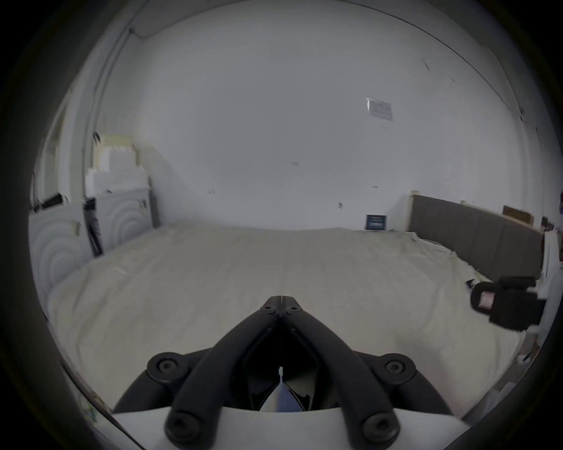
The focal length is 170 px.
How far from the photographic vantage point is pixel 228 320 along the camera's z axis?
0.36 meters

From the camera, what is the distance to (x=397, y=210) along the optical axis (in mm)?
1122

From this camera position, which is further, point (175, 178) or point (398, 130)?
point (175, 178)

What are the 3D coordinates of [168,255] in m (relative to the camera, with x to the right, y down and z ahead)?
(-0.537, 0.144, 0.662)

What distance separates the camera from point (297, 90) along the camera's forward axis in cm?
95.4

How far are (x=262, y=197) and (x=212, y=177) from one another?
42.4 cm

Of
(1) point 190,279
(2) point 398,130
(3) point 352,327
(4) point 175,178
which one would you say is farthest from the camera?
(4) point 175,178

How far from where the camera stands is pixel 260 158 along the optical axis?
111.5 cm

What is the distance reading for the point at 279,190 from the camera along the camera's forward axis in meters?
1.16

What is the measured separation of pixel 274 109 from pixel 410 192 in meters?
1.24

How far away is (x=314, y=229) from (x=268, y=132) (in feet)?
2.51

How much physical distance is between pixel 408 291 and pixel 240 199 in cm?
114.4

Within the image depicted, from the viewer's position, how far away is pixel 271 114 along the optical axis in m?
1.02

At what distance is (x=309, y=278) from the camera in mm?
558

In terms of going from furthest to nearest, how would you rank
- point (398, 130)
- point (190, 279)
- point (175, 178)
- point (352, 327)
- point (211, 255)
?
point (175, 178)
point (398, 130)
point (211, 255)
point (190, 279)
point (352, 327)

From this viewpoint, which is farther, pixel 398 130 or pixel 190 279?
pixel 398 130

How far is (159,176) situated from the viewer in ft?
3.93

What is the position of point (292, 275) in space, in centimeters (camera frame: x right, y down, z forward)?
(3.7, 17.9, 57.6)

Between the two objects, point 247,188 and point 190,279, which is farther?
point 247,188

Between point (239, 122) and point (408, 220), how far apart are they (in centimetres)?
150.1

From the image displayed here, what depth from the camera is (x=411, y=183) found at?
3.454ft

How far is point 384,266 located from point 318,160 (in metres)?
0.81

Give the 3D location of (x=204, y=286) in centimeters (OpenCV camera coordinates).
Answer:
(-25.7, 20.0, 48.7)
